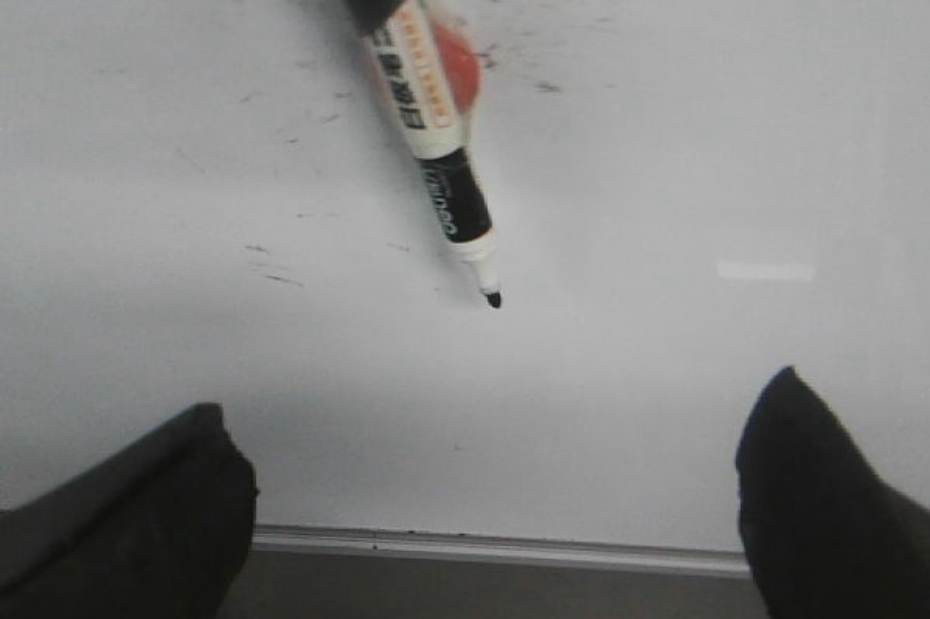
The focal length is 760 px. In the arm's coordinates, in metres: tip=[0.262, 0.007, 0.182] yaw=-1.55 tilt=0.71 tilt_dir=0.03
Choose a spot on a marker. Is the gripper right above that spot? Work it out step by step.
Marker: pixel (432, 140)
Where the gripper would land: (483, 554)
Offset right in the picture ≈ -0.017 m
Offset up in the picture ≈ 0.097 m
Picture right, in the arm's axes = (cos(yaw), sin(yaw)) = (cos(-1.55), sin(-1.55)) = (0.021, -1.000)
Picture up, in the arm's axes = (-sin(yaw), cos(yaw)) = (1.000, 0.021)
Move = offset right × picture right + offset up × picture up = -0.017 × (0.021, -1.000) + 0.097 × (1.000, 0.021) = (0.097, 0.019) m
Goal = tip + move = (0.262, 0.007) + (0.097, 0.019) = (0.359, 0.026) m
Distance to move = √(0.097² + 0.019²) = 0.099 m
Lined up (within 0.02 m)? 0.099 ≥ 0.02, so no
